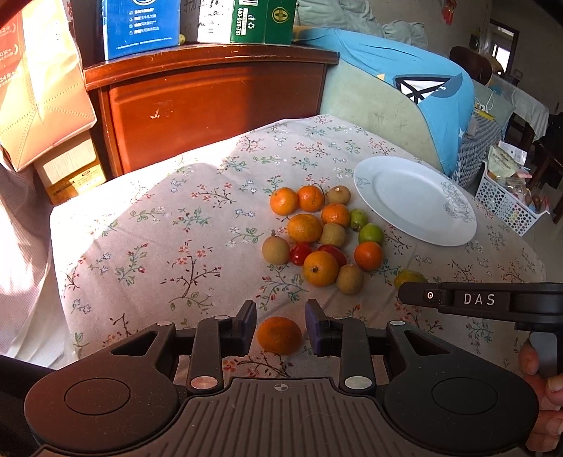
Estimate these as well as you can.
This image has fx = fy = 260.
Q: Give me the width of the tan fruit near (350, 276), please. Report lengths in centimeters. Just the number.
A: 2.4
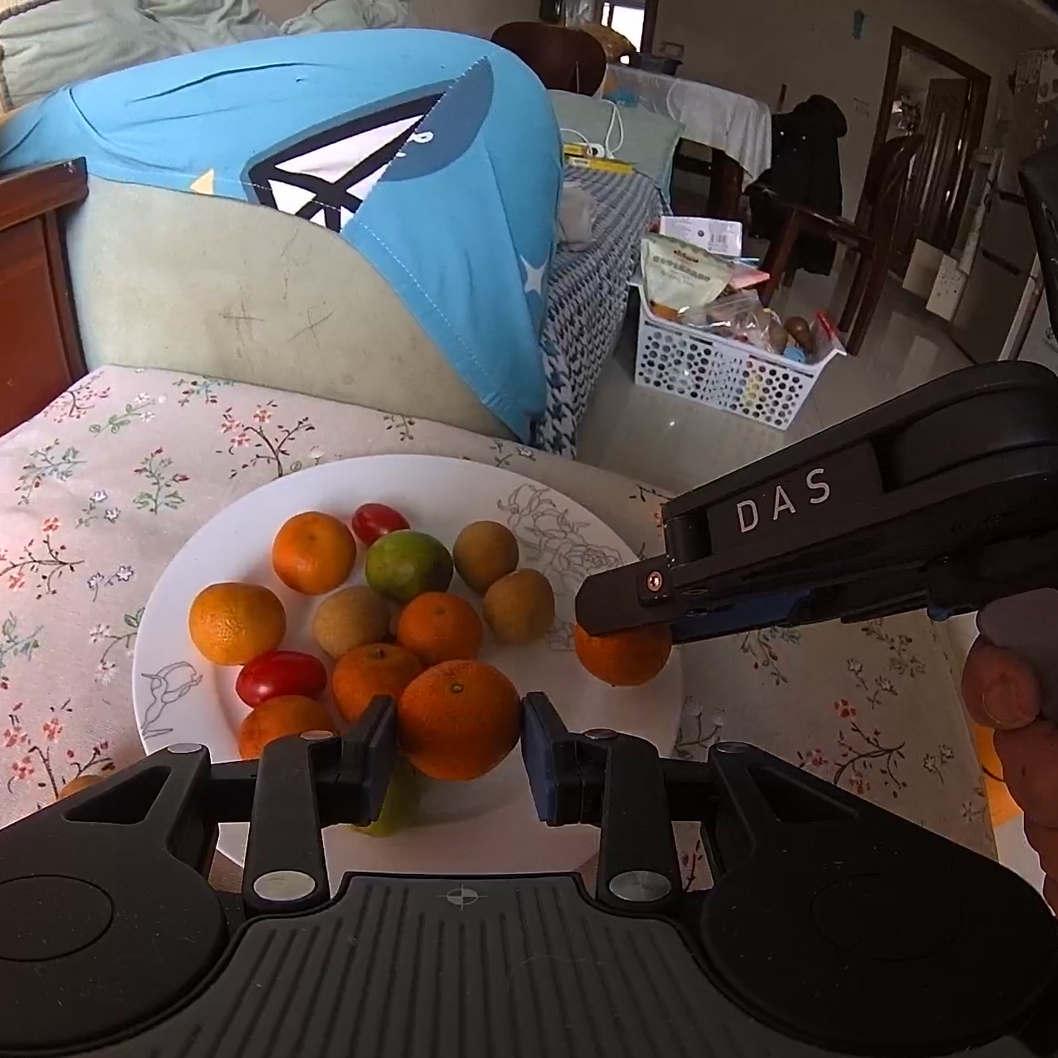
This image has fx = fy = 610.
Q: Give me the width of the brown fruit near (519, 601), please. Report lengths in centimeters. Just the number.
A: 2.6
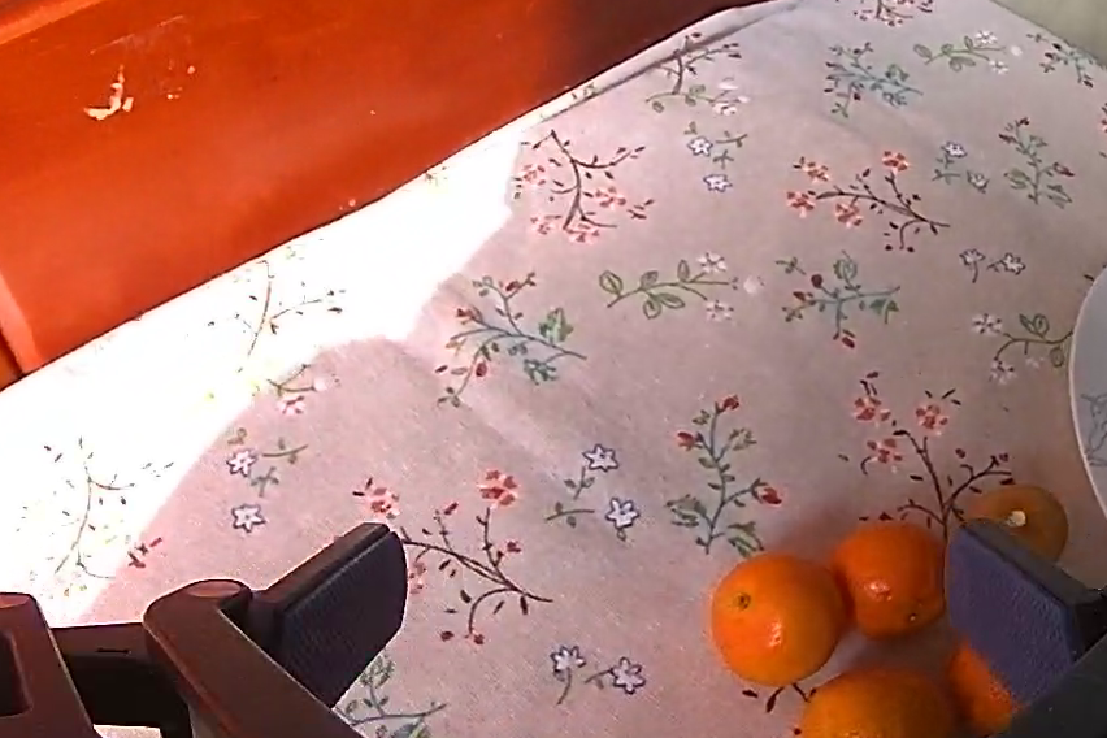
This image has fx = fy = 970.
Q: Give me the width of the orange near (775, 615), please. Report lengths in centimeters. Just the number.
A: 3.2
